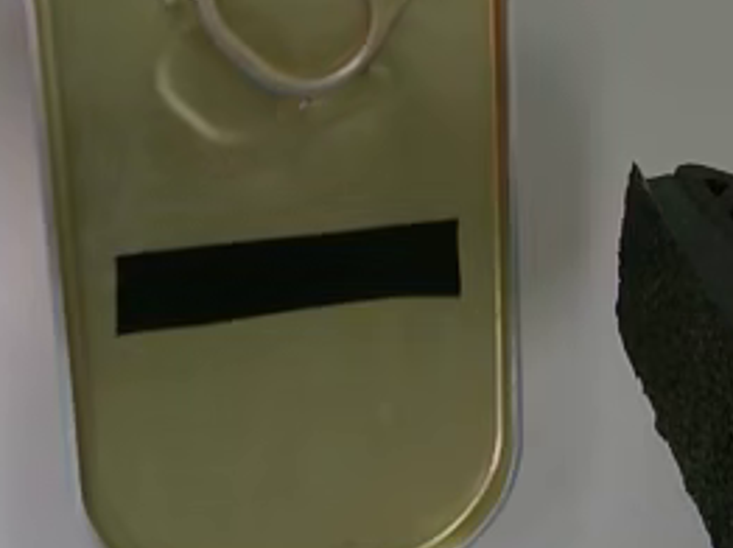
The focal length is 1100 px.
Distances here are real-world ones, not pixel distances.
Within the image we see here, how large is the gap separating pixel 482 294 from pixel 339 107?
0.030m

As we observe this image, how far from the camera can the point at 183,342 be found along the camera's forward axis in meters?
0.134

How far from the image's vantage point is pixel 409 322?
138mm

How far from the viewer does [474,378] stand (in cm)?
14.2

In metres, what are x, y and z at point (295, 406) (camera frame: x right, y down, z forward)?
(-0.009, 0.016, 0.139)

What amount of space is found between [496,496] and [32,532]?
8.6 cm

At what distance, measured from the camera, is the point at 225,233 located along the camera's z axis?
131 mm

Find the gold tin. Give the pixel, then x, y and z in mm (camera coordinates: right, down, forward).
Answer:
[281, 471], at (-11, 24, 140)

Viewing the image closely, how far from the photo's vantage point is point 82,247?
0.420 feet

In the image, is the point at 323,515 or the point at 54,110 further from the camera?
the point at 323,515

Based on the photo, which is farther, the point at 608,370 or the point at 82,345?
the point at 608,370

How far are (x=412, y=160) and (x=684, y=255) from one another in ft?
0.136

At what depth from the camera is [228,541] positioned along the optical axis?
142 millimetres

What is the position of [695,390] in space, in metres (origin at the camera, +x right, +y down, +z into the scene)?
(0.029, 0.010, 0.100)

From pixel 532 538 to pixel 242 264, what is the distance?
100mm

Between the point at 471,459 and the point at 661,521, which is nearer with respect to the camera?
the point at 471,459

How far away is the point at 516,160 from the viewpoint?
0.183 m

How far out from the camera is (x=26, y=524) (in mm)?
188
